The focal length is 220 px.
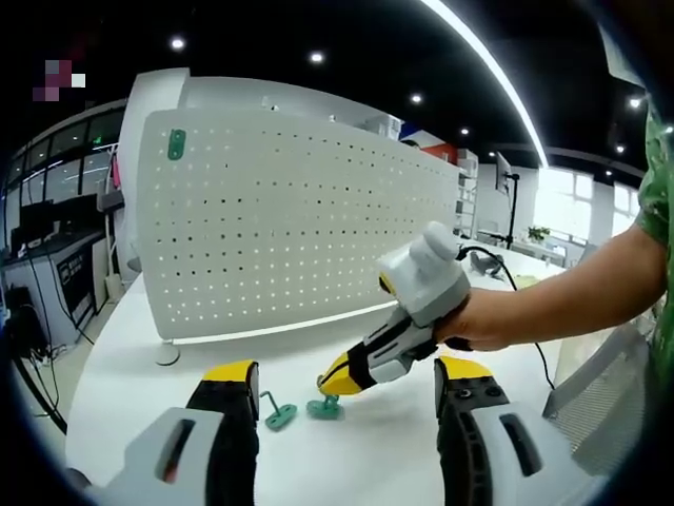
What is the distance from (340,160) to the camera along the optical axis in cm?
35.5

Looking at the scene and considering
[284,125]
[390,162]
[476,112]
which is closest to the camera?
[284,125]

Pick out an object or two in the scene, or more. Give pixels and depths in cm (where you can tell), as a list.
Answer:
- green hook assembly (323, 406): 22.0 cm
- white pegboard (295, 232): 35.1 cm
- white table (137, 369)

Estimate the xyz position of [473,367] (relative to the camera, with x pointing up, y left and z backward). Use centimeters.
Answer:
(-5.3, -6.3, -8.5)

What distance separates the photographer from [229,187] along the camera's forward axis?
276 mm

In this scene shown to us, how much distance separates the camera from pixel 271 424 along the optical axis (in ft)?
0.616

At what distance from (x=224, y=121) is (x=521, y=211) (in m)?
6.106

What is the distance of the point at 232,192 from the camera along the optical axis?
28.1cm

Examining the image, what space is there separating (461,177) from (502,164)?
9.471 ft

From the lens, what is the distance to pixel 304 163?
32.5cm

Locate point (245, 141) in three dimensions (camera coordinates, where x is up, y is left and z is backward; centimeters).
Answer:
(16.8, 14.0, -26.8)

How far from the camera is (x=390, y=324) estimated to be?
0.230 m

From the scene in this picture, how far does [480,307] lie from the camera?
0.168 metres

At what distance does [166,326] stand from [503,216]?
5.926 metres

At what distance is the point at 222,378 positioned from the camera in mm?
79

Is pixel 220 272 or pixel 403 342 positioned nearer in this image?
pixel 403 342

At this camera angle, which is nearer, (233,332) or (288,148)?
(288,148)

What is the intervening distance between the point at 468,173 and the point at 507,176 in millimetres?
2765
